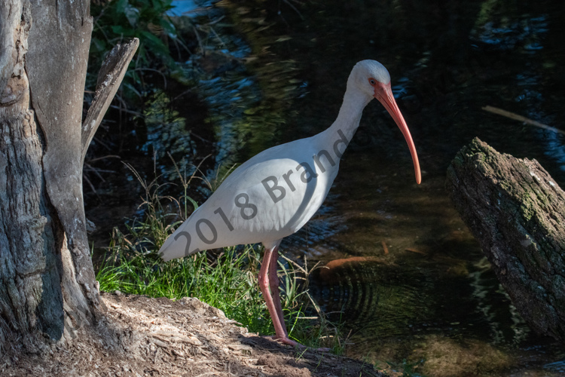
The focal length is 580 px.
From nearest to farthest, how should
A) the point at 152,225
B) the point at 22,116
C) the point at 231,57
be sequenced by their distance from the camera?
1. the point at 22,116
2. the point at 152,225
3. the point at 231,57

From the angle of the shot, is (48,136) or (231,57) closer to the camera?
(48,136)

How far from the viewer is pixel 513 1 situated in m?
11.1

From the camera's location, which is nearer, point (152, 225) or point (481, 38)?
point (152, 225)

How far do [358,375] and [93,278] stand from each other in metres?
1.56

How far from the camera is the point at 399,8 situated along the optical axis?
11289 mm

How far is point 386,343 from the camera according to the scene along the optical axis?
173 inches

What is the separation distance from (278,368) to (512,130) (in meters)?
5.05

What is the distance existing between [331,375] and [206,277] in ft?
4.43

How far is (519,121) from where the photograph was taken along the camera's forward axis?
720cm

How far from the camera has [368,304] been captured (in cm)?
480

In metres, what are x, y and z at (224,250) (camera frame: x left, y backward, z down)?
(0.46, -4.62, 0.50)

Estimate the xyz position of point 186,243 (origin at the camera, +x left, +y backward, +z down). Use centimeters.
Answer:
(62, -377, 36)

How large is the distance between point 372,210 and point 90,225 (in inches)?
143

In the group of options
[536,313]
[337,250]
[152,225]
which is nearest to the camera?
[536,313]

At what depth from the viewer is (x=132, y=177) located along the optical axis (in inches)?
272

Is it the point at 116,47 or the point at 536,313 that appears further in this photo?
the point at 536,313

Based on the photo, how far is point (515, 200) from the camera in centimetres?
379

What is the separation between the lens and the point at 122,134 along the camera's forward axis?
7789 mm

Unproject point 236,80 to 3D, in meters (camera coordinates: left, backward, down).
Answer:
(0.71, -9.05, -1.69)

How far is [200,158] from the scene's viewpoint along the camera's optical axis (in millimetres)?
7055

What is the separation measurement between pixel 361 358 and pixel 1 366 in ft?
8.07

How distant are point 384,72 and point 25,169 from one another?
7.04 ft
